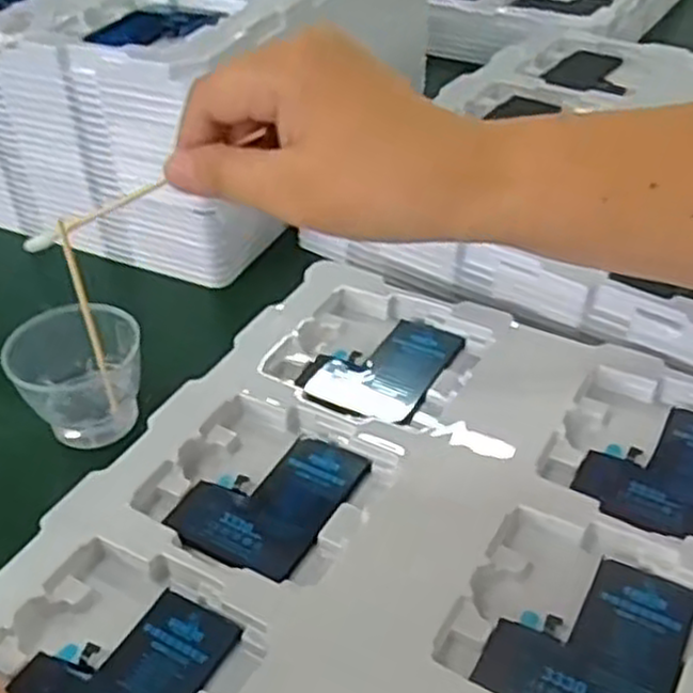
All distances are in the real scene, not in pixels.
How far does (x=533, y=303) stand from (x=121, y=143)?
24.6 cm

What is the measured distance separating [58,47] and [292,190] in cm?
23.3

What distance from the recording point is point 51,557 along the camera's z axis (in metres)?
0.302

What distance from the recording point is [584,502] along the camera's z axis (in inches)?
12.81

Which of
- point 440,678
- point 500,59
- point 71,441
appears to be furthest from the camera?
point 500,59

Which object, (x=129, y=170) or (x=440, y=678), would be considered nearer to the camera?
(x=440, y=678)

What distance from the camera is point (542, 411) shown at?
1.201 ft

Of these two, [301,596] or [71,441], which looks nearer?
[301,596]

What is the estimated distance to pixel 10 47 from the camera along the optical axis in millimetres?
457

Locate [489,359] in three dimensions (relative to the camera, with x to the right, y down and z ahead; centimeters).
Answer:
(6.8, 0.7, 39.2)

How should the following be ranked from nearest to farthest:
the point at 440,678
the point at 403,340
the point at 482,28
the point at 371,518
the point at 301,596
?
1. the point at 440,678
2. the point at 301,596
3. the point at 371,518
4. the point at 403,340
5. the point at 482,28

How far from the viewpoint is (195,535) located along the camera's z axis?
318 mm

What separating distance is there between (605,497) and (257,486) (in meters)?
0.147

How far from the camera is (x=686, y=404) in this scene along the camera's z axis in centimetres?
38.3

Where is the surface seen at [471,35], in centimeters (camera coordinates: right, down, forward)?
(10.7, -26.8, 74.6)

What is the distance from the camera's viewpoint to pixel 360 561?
30.4 centimetres

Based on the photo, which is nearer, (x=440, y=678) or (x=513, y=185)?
(x=440, y=678)

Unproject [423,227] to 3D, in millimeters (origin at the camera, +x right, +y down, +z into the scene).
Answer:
(27, -42, 300)

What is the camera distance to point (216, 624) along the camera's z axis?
0.286 meters

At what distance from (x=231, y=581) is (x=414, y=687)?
8.0cm

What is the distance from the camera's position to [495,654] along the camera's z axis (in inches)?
10.95

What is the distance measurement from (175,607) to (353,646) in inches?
2.81

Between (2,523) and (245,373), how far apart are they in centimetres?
14.2
